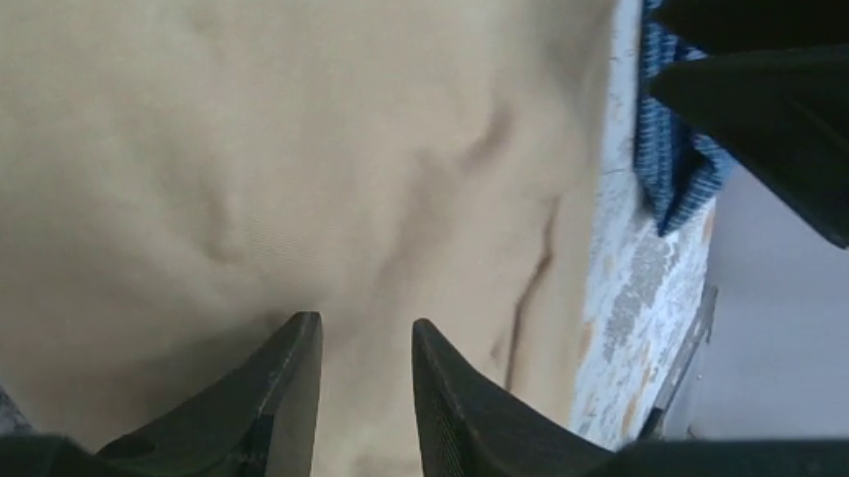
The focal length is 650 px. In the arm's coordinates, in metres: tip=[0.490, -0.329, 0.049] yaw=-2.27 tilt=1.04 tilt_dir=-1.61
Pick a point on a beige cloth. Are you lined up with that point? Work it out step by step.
Beige cloth: pixel (186, 97)
Going straight down, the gripper lands at: (314, 312)
Gap right in the picture ≈ -0.032 m
Gap up in the picture ≈ 0.053 m
Picture right, in the arm's axes = (cos(yaw), sin(yaw)) = (cos(-2.27), sin(-2.27)) = (-0.644, -0.765)
Picture up, in the arm's axes = (-sin(yaw), cos(yaw)) = (0.765, -0.644)
Move = gap right × picture right + gap up × picture up = -0.032 × (-0.644, -0.765) + 0.053 × (0.765, -0.644) = (0.061, -0.010) m
New position = tip + move = (0.490, -0.329) + (0.061, -0.010) = (0.551, -0.339) m
Distance to move = √(0.061² + (-0.010)²) = 0.062 m
Lined up (within 0.02 m)? 0.062 ≥ 0.02, so no
